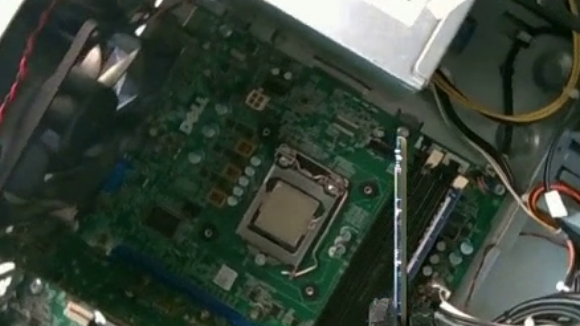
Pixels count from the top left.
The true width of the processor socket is 5 centimetres.
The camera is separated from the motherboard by 34 centimetres.
